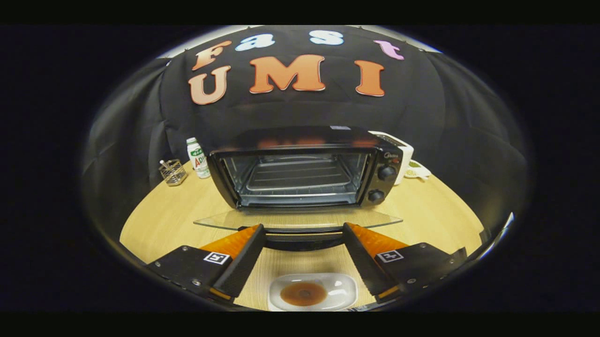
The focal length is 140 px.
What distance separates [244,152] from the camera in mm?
211

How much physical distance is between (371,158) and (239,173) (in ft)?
0.962

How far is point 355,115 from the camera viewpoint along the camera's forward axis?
55.1cm

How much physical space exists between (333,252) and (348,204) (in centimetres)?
11.3

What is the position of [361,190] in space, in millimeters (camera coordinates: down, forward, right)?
(-2, 239, 155)

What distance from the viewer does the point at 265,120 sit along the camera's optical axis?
2.304ft

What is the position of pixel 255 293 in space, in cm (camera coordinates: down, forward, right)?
(17.3, 16.8, -5.0)

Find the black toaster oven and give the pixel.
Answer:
(304, 168)

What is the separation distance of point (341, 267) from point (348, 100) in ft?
2.426

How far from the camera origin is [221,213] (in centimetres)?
33.3

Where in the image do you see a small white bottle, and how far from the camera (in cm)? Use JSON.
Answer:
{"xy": [198, 158], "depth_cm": 43.8}

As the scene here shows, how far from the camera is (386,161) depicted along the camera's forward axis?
173mm

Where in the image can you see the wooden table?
(164, 220)

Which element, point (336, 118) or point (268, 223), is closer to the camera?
point (268, 223)

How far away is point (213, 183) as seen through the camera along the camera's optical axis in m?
0.464

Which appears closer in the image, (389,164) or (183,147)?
(389,164)

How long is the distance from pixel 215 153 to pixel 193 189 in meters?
0.333

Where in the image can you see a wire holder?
[172,172]

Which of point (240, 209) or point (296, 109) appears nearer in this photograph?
point (240, 209)

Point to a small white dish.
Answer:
[416,171]

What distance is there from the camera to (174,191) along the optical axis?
1.437 ft

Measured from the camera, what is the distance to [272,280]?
7.41 inches
